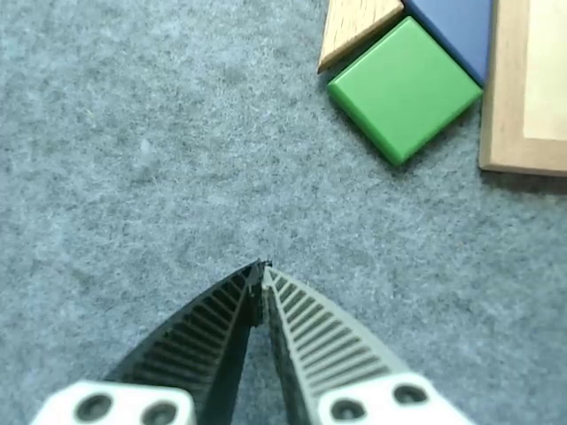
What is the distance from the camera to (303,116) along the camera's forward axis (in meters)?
0.137

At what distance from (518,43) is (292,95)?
0.073 metres

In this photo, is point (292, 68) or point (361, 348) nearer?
point (361, 348)

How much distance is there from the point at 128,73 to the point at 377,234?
0.338 feet

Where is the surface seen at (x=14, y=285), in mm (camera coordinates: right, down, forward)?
(-91, 25, 137)

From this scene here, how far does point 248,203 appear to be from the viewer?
13.5 cm

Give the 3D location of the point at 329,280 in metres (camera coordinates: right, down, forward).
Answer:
(0.015, 0.022, 0.132)

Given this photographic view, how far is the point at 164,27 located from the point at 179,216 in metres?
0.068

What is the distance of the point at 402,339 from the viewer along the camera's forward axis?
5.08 inches

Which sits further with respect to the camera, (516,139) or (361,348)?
(516,139)

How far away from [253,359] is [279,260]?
0.107 feet

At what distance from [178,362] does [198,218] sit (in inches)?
2.33

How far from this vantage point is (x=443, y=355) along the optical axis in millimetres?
128

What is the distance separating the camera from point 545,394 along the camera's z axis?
0.125 meters

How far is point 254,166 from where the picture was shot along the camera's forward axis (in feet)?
0.447

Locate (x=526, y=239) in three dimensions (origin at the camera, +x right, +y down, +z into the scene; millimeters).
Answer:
(79, 8, 130)

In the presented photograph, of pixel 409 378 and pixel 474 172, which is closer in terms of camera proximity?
pixel 409 378

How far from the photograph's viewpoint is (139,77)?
5.55 inches

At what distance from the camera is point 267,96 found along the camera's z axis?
0.454 feet

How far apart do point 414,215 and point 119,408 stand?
3.98 inches

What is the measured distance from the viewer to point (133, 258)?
13.6 cm
